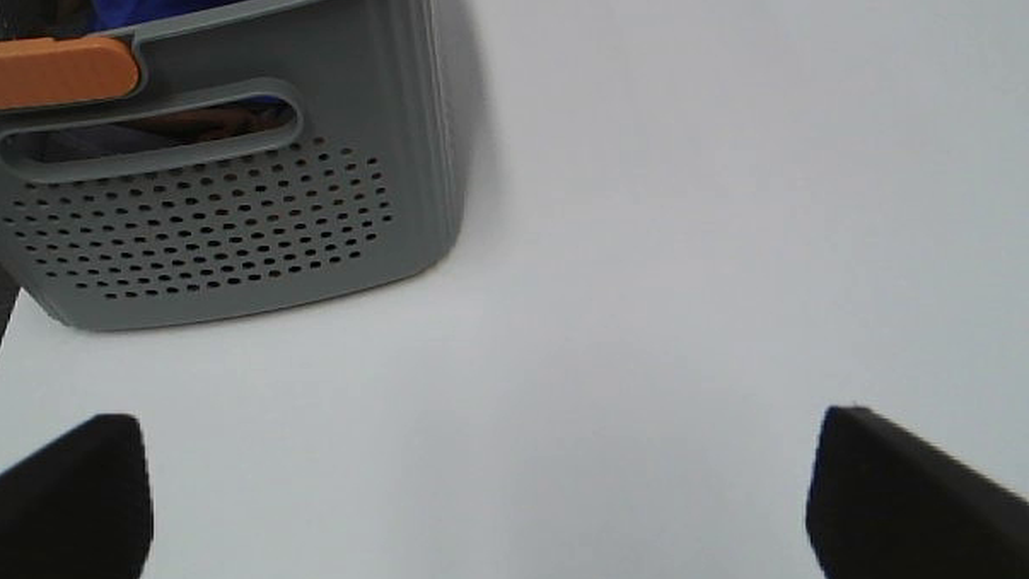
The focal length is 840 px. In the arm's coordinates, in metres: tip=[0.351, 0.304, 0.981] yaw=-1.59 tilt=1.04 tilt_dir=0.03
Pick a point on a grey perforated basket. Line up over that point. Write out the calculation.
Grey perforated basket: at (229, 219)
Spot straight below the gripper: below the image
Offset right in the image ≈ -0.126 m
Offset up in the image ≈ 0.202 m
Image right, in the arm's axes = (cos(yaw), sin(yaw)) = (cos(-1.59), sin(-1.59)) = (-0.019, -1.000)
Image up, in the arm's axes = (-sin(yaw), cos(yaw)) = (1.000, -0.019)
Move = offset right × image right + offset up × image up = -0.126 × (-0.019, -1.000) + 0.202 × (1.000, -0.019) = (0.204, 0.122) m
Target = tip + move = (0.351, 0.304) + (0.204, 0.122) = (0.555, 0.426) m
Length of the move = √(0.204² + 0.122²) = 0.238 m
Lined up already (within 0.02 m)? 0.238 ≥ 0.02, so no
